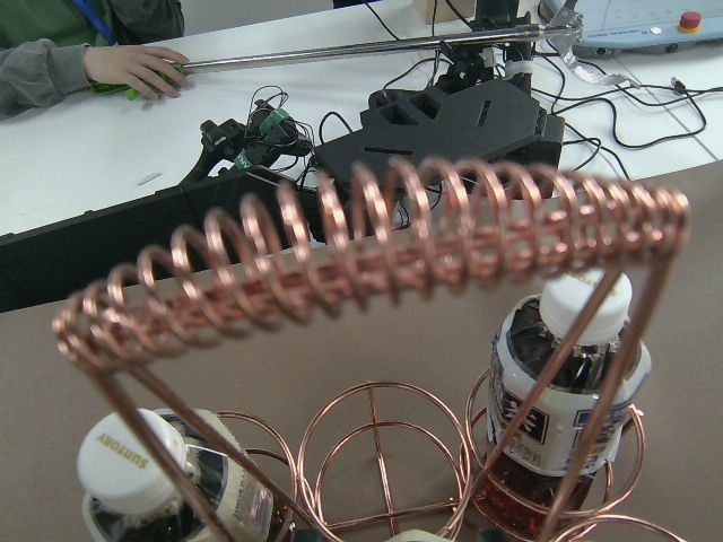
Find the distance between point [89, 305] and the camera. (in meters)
It's about 0.079 m away.
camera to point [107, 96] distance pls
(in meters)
About 0.887 m.
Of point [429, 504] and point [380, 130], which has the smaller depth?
That's point [429, 504].
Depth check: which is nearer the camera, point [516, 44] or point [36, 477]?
point [36, 477]
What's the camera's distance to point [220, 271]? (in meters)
Maybe 0.081 m.
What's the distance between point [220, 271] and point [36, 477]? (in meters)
About 0.403 m, straight-line.
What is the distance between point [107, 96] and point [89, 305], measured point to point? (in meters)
Just about 0.948 m.
